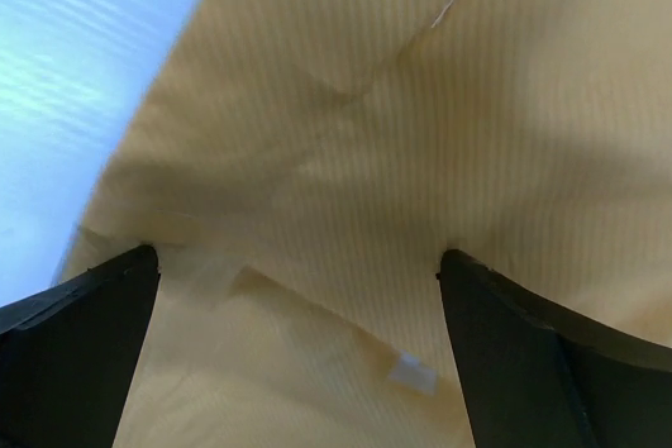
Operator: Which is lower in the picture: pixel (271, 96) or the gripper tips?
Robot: The gripper tips.
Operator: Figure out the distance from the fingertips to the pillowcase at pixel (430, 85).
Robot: About 6.3 centimeters.
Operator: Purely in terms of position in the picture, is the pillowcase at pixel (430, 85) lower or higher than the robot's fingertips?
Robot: Higher.
